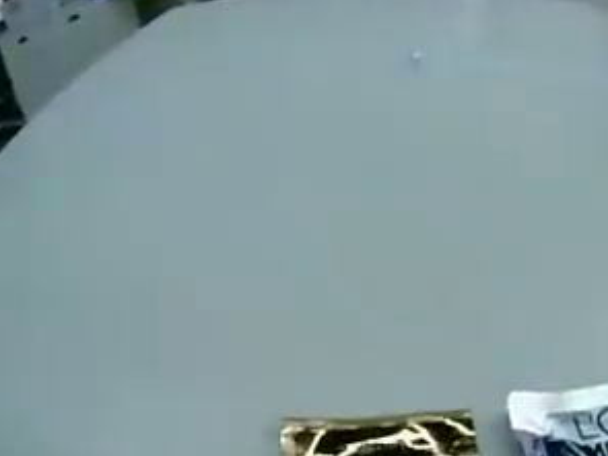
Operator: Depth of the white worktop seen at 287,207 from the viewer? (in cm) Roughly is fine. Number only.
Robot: 22
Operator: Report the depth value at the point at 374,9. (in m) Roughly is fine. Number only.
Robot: 0.59
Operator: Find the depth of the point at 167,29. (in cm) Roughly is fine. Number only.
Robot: 66
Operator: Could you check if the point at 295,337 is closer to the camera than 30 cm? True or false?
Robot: true
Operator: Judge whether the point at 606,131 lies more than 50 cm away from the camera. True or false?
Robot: false
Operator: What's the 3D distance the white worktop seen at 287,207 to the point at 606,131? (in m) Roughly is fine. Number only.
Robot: 0.25
